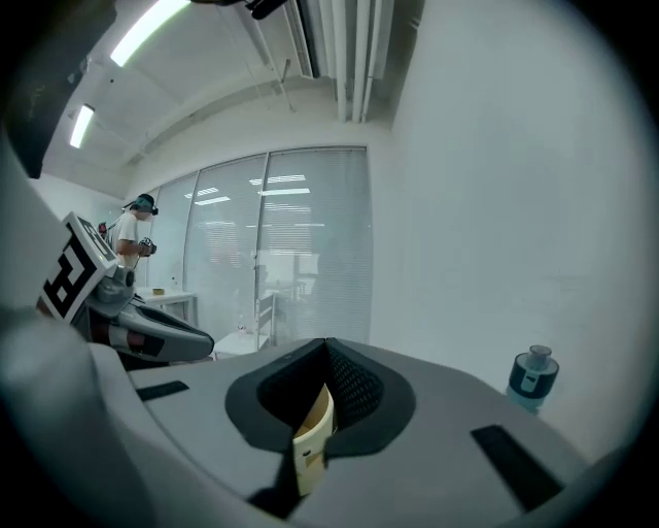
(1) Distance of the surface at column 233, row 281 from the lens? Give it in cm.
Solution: It's 142.6 cm away.
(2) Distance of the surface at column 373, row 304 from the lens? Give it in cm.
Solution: It's 123.9 cm away.
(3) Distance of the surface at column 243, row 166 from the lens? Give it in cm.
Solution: It's 150.4 cm away.
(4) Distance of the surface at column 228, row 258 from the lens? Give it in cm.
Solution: It's 144.7 cm away.
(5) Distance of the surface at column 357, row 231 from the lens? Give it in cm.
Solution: It's 134.8 cm away.
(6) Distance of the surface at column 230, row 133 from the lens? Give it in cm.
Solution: It's 152.2 cm away.
